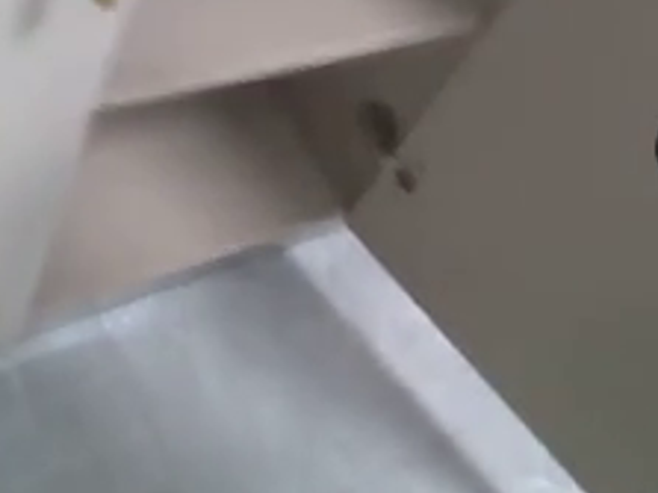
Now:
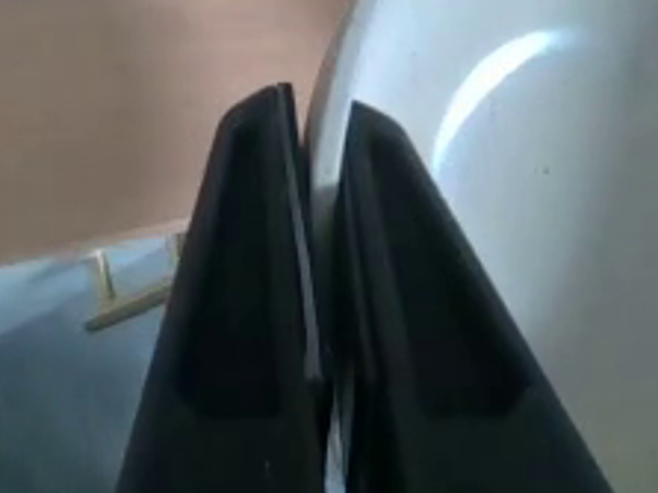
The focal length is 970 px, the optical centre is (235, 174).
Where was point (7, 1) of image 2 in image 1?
out of view
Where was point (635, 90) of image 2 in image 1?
out of view
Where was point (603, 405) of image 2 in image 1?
out of view
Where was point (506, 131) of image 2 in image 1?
out of view
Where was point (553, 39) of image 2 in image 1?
out of view
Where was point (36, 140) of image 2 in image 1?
out of view
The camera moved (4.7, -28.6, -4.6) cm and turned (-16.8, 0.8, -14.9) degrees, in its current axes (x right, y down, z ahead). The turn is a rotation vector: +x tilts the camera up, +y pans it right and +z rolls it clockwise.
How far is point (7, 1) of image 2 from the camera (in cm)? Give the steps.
Same point in image 1: out of view, so can't triangulate
Depth ≈ 22.8 cm
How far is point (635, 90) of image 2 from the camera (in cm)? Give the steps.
Same point in image 1: out of view, so can't triangulate
Depth ≈ 16.1 cm
